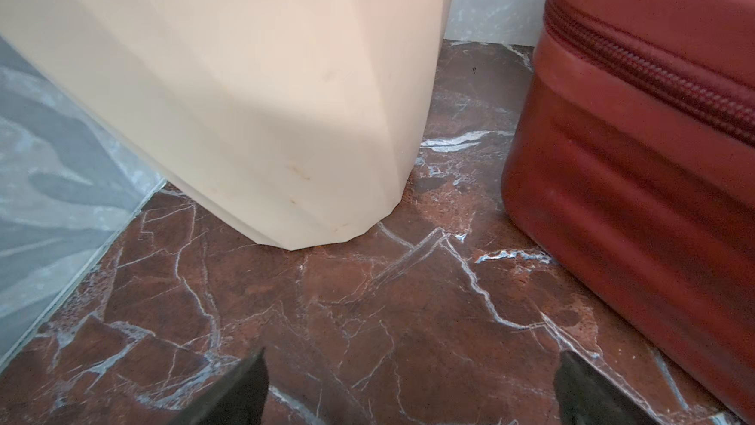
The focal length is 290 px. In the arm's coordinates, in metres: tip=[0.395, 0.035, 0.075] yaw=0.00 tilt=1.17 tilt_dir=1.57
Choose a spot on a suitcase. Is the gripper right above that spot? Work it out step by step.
Suitcase: pixel (663, 181)
Spot straight below the gripper: (411, 401)
Gap right in the picture ≈ 0.093 m
Gap up in the picture ≈ 0.051 m
Picture right, in the arm's axes = (cos(yaw), sin(yaw)) = (cos(0.00), sin(0.00)) = (1.000, 0.000)
Picture up, in the arm's axes = (-sin(yaw), cos(yaw)) = (0.000, 1.000)
Move = gap right · picture right + gap up · picture up = 0.093 · (1.000, 0.000) + 0.051 · (0.000, 1.000) = (0.093, 0.051) m
Target = tip + move = (0.395, 0.035) + (0.093, 0.051) = (0.488, 0.086) m
Distance to move = √(0.093² + 0.051²) = 0.106 m
Lined up (within 0.02 m)? 0.106 ≥ 0.02, so no
